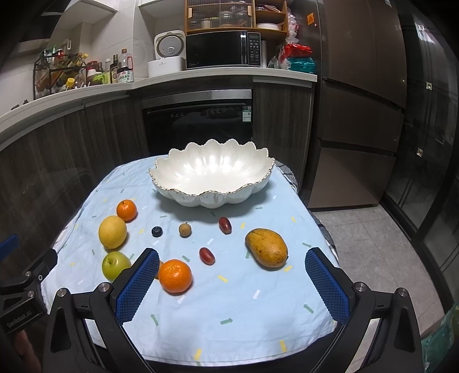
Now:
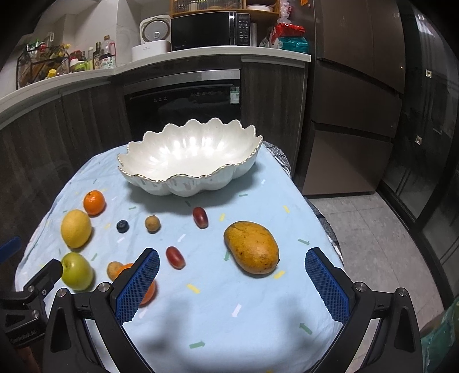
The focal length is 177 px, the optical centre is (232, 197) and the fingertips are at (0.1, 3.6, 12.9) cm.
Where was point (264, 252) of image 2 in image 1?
[277, 249]
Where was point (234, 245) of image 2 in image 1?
[254, 245]
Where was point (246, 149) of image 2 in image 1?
[260, 169]
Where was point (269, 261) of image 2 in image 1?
[280, 257]
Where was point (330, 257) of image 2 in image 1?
[329, 258]
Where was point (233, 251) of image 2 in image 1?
[253, 250]
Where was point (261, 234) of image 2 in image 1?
[275, 237]
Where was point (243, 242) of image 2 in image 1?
[261, 242]
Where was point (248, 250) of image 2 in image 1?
[265, 248]
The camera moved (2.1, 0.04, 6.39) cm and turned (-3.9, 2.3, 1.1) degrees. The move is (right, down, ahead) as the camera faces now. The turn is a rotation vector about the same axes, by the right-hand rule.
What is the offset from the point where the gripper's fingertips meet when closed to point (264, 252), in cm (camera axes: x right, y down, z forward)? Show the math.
Match in image 1: (277, 249)
Lens distortion: too large to triangulate
Depth by eye ~ 16.6 cm
Right of the camera ~ 3.2 cm
Down from the camera ~ 5.4 cm
From the fingertips = (right, down, depth) - fingertips = (3.2, 5.4, 16.6) - (0.1, 3.6, 12.9) = (3.1, 1.8, 3.7) cm
Between the fingers? no
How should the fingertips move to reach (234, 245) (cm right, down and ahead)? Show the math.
Match in image 1: (254, 245)
Lens distortion: too large to triangulate
Depth by eye ~ 18.3 cm
Right of the camera = (x - centre x) * depth / focal length = (234 - 232) * 18.3 / 177 = 0.2 cm
Down from the camera = (y - centre y) * depth / focal length = (245 - 197) * 18.3 / 177 = 5.0 cm
From the fingertips = (right, down, depth) - fingertips = (0.2, 5.0, 18.3) - (0.1, 3.6, 12.9) = (0.1, 1.4, 5.4) cm
Between the fingers? no
